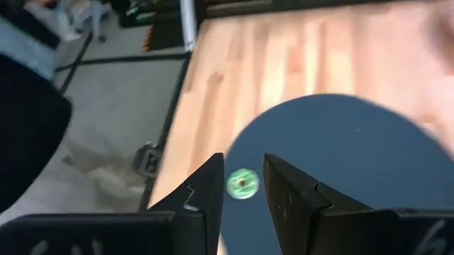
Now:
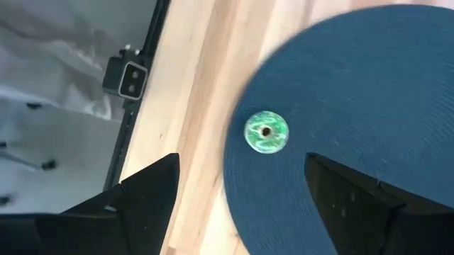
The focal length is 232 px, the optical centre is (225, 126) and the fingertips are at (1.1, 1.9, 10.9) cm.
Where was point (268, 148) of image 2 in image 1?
[244, 193]
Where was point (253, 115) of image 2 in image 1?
[231, 173]
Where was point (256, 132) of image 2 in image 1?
[233, 184]
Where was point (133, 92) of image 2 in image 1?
[151, 170]
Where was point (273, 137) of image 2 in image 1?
[247, 185]
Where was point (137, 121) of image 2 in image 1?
[153, 192]
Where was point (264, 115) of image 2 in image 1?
[239, 171]
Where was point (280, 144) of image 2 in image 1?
[252, 189]
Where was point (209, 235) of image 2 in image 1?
out of view
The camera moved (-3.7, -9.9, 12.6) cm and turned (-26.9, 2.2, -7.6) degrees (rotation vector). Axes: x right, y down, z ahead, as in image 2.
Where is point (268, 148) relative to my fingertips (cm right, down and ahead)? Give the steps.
Same point in image 1: (244, 193)
Lens distortion: small
Without the rotation = (244, 193) rotated by (26.9, -2.2, 7.6) degrees = (233, 83)
Parallax in y = 83 − 148 = -65 px
Pixels from centre = 83 − 126 = -43 px
Depth = (focal length × move down − pixels from centre × move ahead) ÷ parallax = (232 × (-9.9) − (-43) × 12.6) ÷ (-65) = (-2296.8 − (-541.8)) ÷ (-65) = -1755 ÷ (-65) = 27.0 cm
Right of the camera = (x − centre x) × depth ÷ focal length = (268 − 225) × 27.0 ÷ 232 = 5.0 cm
Down from the camera = (y − centre y) × depth ÷ focal length = (148 − 126) × 27.0 ÷ 232 = 2.6 cm
From the fingertips = (right, down, depth) − fingertips = (5.0, 2.6, 27.0) − (1.1, 1.9, 10.9) = (3.9, 0.7, 16.1) cm
Is that point where the fingertips would close? no
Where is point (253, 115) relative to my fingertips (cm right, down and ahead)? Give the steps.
Same point in image 1: (231, 173)
Lens distortion: small
Without the rotation = (231, 173) rotated by (26.9, -2.2, 7.6) degrees = (223, 62)
Parallax in y = 62 − 115 = -53 px
Pixels from centre = 62 − 126 = -64 px
Depth = (focal length × move down − pixels from centre × move ahead) ÷ parallax = (232 × (-9.9) − (-64) × 12.6) ÷ (-53) = (-2296.8 − (-806.4)) ÷ (-53) = -1490.4 ÷ (-53) = 28.1 cm
Right of the camera = (x − centre x) × depth ÷ focal length = (253 − 225) × 28.1 ÷ 232 = 3.4 cm
Down from the camera = (y − centre y) × depth ÷ focal length = (115 − 126) × 28.1 ÷ 232 = -1.3 cm
From the fingertips = (right, down, depth) − fingertips = (3.4, -1.3, 28.1) − (1.1, 1.9, 10.9) = (2.3, -3.2, 17.2) cm
Is that point where the fingertips would close? no
